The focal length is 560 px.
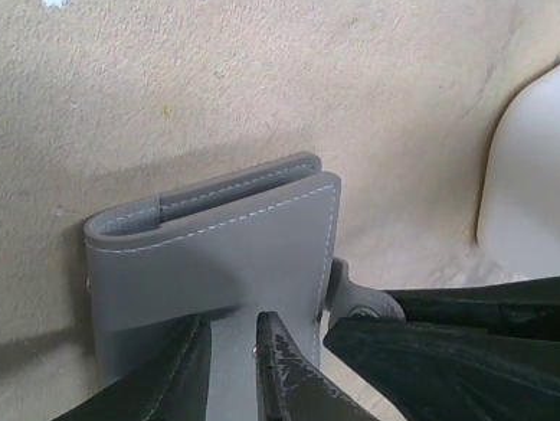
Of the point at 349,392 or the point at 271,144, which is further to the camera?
the point at 349,392

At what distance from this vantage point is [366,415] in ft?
0.263

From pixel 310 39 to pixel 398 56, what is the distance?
44 mm

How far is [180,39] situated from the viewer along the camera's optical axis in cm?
12.9

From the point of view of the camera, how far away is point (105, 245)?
12.2cm

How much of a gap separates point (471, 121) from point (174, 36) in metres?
0.158

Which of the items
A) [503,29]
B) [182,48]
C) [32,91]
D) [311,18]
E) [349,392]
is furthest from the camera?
[349,392]

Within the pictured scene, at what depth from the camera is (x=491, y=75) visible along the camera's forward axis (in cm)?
24.1

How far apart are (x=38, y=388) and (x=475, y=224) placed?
0.226 metres

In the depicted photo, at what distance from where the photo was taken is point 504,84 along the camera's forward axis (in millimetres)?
253

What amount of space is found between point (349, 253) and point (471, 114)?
3.28 inches

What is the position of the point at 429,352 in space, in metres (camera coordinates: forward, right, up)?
(0.150, 0.040, -0.038)

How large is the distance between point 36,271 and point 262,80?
0.075 metres

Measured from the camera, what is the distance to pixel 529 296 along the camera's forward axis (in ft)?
0.497

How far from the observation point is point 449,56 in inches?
8.37

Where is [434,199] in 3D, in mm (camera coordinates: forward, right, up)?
(248, 67, 5)

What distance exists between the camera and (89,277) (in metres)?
0.126

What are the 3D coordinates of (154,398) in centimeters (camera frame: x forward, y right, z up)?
(8.6, -2.0, -2.9)

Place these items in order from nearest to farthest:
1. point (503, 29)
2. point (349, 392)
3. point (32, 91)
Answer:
1. point (32, 91)
2. point (503, 29)
3. point (349, 392)

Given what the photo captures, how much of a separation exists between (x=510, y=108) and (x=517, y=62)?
0.066 feet

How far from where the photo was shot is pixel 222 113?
0.479 feet

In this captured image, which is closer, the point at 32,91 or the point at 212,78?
the point at 32,91

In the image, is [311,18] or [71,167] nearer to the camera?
[71,167]
